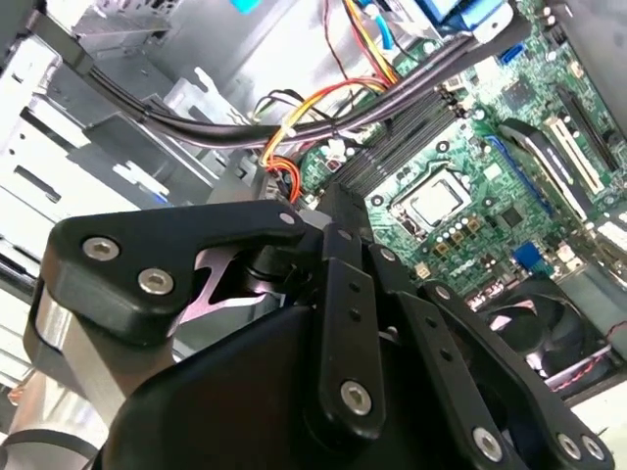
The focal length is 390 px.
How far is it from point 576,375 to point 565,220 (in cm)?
12.8

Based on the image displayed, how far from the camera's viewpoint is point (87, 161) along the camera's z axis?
0.169m

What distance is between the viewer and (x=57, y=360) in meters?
0.082

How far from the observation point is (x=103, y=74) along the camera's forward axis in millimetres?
194

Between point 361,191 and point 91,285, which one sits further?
point 361,191

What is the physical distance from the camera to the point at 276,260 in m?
0.111

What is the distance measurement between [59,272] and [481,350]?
0.327ft

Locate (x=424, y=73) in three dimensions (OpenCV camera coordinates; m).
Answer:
(0.072, -0.102, 0.246)

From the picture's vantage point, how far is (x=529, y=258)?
38.7cm

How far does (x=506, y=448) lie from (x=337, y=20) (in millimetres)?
317

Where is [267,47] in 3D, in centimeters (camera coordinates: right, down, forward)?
(-3.7, -15.2, 31.6)

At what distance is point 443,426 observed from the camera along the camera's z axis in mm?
69

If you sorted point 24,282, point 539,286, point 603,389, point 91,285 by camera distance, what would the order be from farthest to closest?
point 539,286, point 603,389, point 24,282, point 91,285

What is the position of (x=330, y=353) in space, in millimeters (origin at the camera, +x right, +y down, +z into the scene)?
(3, 22, 71)

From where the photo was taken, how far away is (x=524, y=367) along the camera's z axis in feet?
0.325

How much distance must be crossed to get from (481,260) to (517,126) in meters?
0.157

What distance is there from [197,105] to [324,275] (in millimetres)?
229

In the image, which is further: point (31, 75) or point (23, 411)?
point (23, 411)

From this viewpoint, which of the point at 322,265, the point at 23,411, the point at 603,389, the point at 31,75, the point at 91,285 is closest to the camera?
the point at 91,285

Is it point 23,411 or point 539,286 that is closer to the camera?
point 539,286

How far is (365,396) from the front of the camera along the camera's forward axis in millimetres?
66

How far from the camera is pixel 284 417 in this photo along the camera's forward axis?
0.064 m
